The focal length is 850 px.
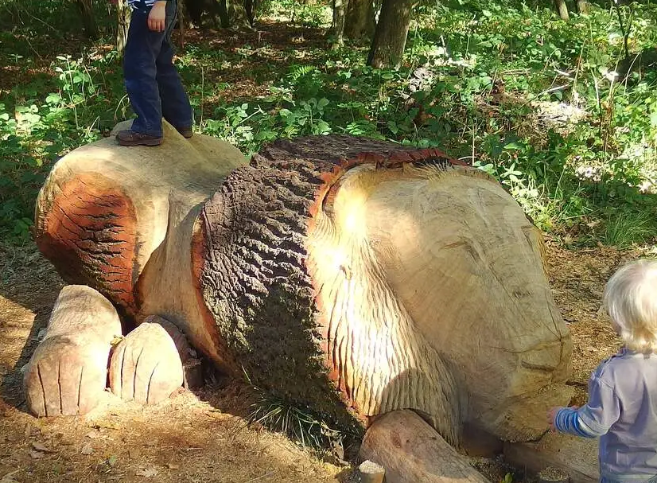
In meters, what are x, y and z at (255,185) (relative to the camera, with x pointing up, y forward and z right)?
(0.22, 3.30, -0.29)

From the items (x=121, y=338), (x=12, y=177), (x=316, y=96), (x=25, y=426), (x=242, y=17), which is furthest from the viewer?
(x=242, y=17)

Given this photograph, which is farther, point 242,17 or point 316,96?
point 242,17

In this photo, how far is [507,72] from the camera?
675 cm

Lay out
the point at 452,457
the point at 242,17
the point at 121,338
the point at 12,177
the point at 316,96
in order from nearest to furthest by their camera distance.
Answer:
the point at 452,457 → the point at 121,338 → the point at 12,177 → the point at 316,96 → the point at 242,17

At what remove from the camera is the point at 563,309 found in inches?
171

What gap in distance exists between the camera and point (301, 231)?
3.02 metres

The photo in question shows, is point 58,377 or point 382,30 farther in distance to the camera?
point 382,30

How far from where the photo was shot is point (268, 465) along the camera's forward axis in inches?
120

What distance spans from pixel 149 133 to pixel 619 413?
106 inches

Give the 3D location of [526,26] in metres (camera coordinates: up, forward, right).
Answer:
(2.72, 10.87, 2.50)

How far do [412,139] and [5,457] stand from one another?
12.5ft

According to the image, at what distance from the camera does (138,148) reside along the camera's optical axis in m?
4.14

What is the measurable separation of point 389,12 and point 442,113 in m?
2.12

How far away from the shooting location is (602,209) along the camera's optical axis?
543 centimetres

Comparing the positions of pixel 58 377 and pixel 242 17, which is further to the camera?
pixel 242 17

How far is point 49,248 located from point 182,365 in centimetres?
111

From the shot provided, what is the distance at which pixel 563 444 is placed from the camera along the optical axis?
9.53 ft

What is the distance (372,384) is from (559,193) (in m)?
3.00

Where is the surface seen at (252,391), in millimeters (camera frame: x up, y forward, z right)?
(-625, 3513, -317)

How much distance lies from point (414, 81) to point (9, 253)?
3255mm

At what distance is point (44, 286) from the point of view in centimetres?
473

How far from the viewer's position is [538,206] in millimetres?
5465
